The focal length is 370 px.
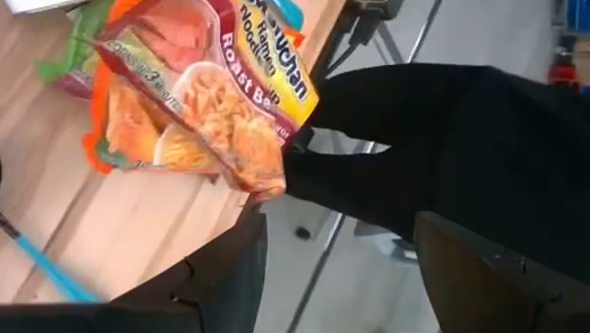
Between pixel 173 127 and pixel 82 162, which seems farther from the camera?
pixel 82 162

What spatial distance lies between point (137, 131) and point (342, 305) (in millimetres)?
2050

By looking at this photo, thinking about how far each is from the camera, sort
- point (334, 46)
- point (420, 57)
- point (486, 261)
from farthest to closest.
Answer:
point (420, 57), point (334, 46), point (486, 261)

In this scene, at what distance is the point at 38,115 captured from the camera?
229 millimetres

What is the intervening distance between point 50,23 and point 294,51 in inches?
5.72

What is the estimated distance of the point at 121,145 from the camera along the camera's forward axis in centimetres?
20.4

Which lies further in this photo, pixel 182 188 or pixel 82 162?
pixel 182 188

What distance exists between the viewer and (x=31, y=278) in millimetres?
246

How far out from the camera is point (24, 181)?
23.1 centimetres

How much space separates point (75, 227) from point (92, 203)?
19 millimetres

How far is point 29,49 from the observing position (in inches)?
8.61

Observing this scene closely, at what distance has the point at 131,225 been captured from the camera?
0.942 feet

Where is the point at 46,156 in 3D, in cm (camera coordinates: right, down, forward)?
(-15.5, -0.6, 23.6)

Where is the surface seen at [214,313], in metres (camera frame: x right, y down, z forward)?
(-0.014, 0.025, 0.064)

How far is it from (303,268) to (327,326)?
46.2 centimetres

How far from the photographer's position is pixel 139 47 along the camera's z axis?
165 millimetres

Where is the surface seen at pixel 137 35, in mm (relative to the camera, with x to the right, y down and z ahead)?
(-70, -58, 165)

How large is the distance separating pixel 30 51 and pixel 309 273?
1.727m

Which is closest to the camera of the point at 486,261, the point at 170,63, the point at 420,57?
the point at 486,261

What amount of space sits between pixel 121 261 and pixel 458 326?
0.269 m

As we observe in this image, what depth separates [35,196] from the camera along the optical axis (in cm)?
23.7

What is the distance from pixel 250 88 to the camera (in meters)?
0.206

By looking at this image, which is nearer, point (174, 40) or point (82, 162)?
point (174, 40)
